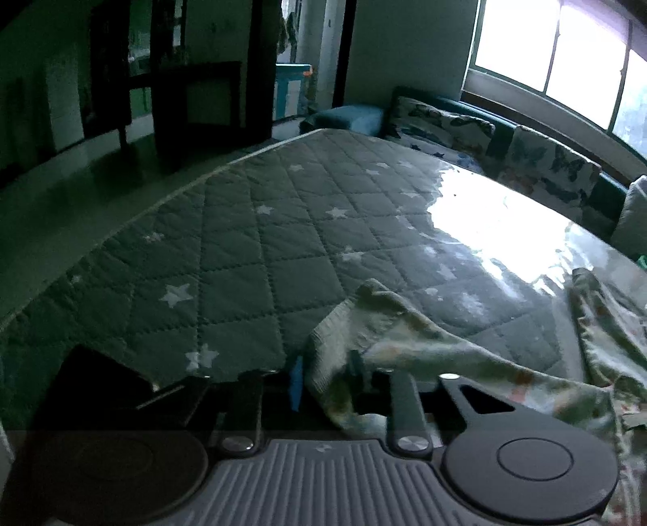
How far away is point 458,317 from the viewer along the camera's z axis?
21.8 centimetres

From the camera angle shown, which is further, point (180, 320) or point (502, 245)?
point (502, 245)

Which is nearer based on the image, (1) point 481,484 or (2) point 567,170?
(1) point 481,484

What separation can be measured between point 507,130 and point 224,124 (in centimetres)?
219.0

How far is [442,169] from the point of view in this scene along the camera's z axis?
1.558ft

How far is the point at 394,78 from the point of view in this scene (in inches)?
61.14

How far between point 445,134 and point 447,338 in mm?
1632

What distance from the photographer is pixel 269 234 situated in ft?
0.886

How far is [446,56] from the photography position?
133.6cm

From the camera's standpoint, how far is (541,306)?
242 millimetres

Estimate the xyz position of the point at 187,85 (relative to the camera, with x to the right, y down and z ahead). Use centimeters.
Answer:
(-124.6, -180.6, 207.7)

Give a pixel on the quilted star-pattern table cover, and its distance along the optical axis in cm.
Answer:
(242,242), 25.8 cm

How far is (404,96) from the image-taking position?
5.059ft

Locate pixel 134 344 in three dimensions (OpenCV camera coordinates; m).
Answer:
(-0.127, 0.040, 0.169)

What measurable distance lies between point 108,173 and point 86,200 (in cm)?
49.1

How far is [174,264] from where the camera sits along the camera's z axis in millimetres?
229

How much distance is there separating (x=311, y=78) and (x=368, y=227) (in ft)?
11.734

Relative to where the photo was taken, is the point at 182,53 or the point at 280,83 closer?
the point at 182,53
